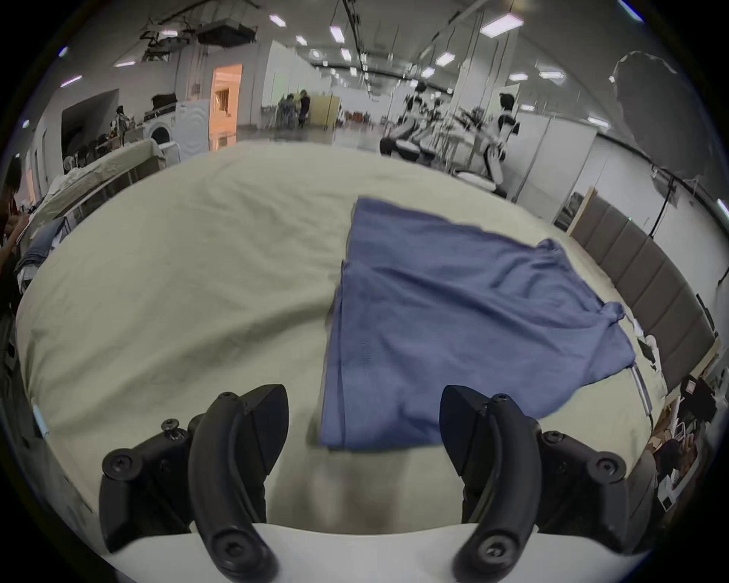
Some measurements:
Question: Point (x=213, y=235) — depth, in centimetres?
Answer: Roughly 21.1 cm from the viewpoint.

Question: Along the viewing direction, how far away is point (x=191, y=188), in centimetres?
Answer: The depth is 30.5 cm.

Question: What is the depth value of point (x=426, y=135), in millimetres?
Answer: Maybe 3881 mm.

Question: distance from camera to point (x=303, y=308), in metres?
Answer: Depth: 0.166 m.

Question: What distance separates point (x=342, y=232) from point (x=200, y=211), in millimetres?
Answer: That's roughly 222 mm.

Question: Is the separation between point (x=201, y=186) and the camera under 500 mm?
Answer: yes

